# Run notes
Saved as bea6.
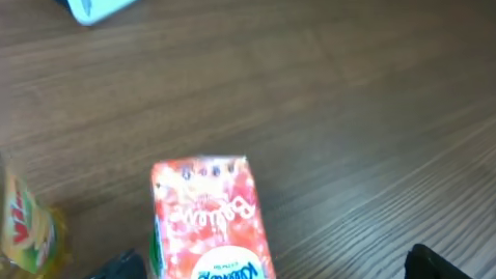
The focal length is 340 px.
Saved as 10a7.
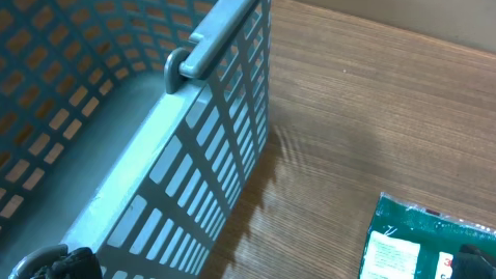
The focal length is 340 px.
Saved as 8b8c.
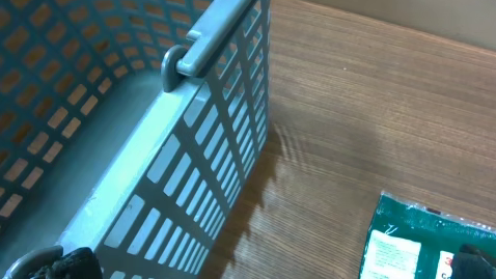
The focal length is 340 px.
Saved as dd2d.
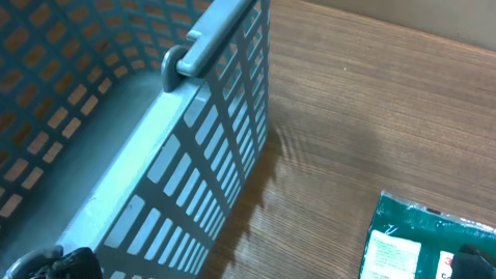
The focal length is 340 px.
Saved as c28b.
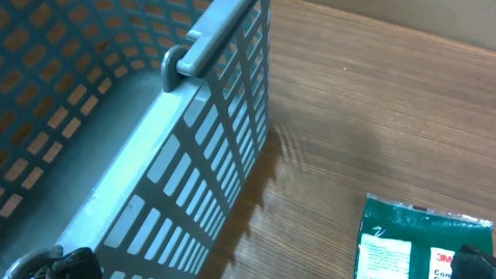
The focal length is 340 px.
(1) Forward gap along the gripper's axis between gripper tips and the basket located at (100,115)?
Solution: approx. 35.0 centimetres
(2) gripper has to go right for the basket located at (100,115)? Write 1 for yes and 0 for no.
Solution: 0
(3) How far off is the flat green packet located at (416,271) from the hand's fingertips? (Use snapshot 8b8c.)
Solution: approx. 29.9 centimetres
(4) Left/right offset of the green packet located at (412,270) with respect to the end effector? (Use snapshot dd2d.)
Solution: 13.8 centimetres to the right
